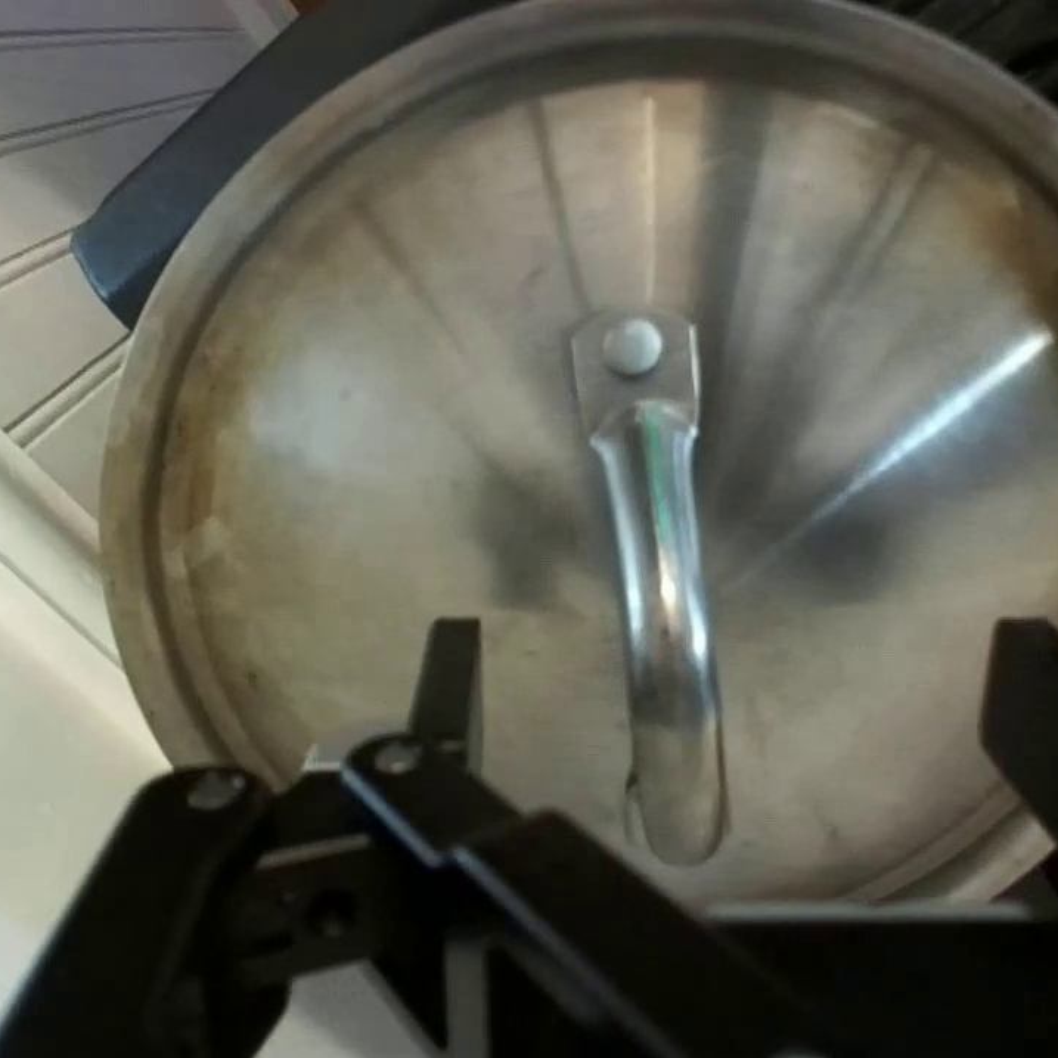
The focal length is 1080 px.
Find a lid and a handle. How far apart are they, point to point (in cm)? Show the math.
Lid: at (754, 171), depth ≈ 16.4 cm
Handle: at (636, 344), depth ≈ 16.5 cm
Offset across the image ≈ 3.1 cm
Depth offset = 16.5 − 16.4 = 0.1 cm
Distance = √(offset across the image² + depth offset²) = √(3.1² + 0.1²) = 3.1 cm
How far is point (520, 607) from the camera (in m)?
0.189
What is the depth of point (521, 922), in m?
0.087
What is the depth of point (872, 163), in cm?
16.4
